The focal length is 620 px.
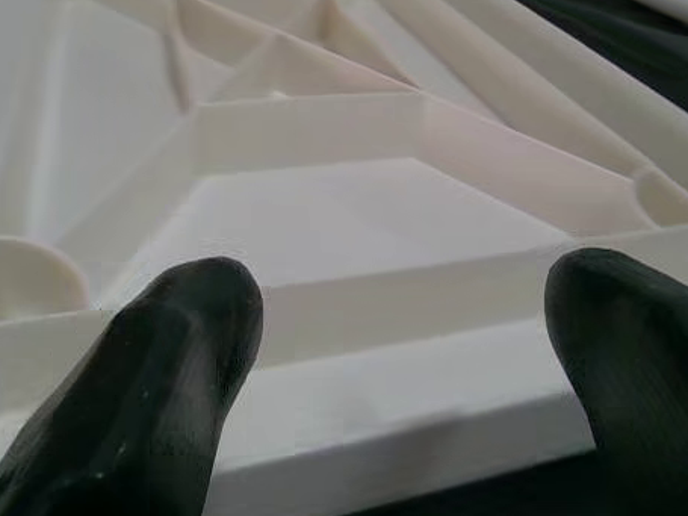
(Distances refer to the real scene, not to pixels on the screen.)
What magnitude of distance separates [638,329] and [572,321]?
1.7 cm

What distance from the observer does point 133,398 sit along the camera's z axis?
0.205ft

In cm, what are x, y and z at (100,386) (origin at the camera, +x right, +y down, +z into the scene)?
(-2.5, 1.3, 6.3)

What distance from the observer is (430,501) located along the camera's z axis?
140 millimetres

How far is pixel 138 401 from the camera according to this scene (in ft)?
0.204

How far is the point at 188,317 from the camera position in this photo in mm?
74

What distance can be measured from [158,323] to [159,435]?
0.014 meters

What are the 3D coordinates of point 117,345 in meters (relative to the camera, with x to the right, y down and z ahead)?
(-0.025, 0.010, 0.068)

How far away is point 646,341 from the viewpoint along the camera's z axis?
74 millimetres

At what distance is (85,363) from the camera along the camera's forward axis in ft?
0.218

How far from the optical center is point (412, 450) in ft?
0.410

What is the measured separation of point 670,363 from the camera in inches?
2.78

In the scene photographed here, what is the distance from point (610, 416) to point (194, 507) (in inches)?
2.17

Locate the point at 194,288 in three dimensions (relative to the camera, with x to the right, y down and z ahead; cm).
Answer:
(-2.0, 0.4, 8.1)

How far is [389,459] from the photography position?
125 millimetres
